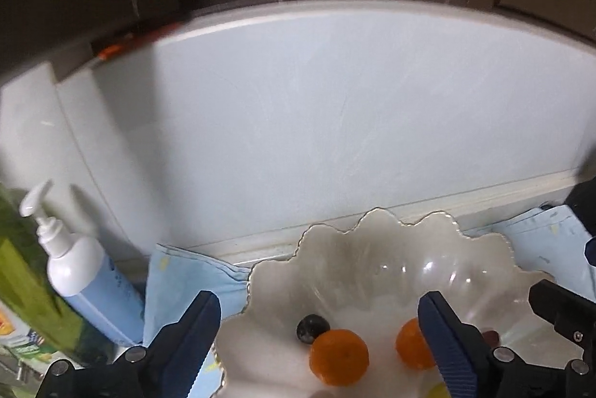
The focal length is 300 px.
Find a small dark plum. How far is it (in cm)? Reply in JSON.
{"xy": [312, 328], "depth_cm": 23.7}
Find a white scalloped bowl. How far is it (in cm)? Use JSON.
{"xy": [371, 240], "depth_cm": 27.7}
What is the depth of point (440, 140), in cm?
25.4
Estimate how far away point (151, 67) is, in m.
0.159
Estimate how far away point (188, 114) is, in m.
0.189
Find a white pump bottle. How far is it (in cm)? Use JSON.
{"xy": [82, 274], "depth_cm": 17.7}
